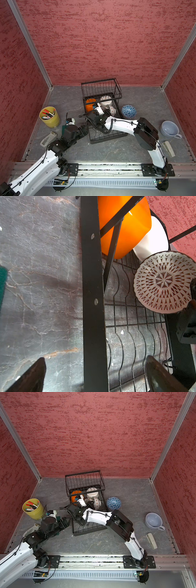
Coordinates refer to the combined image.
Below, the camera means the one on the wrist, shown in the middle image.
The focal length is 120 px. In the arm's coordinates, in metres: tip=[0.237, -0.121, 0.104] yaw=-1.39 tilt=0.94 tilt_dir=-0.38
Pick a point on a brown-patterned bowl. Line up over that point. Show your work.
Brown-patterned bowl: at (165, 282)
Where the gripper would land: (53, 350)
Offset right in the image ≈ 0.198 m
Offset up in the image ≈ 0.118 m
Image right, in the arm's axes = (cos(yaw), sin(yaw)) = (cos(-1.39), sin(-1.39)) = (0.180, -0.984)
Image up, in the arm's axes = (-sin(yaw), cos(yaw)) = (0.984, 0.180)
Move = offset right · image right + offset up · image up = 0.198 · (0.180, -0.984) + 0.118 · (0.984, 0.180) = (0.152, -0.174) m
Goal = tip + move = (0.237, -0.121) + (0.152, -0.174) = (0.389, -0.295) m
Length of the move = √(0.152² + (-0.174)²) = 0.231 m
Lined up before moving (within 0.02 m)? 0.231 ≥ 0.02, so no
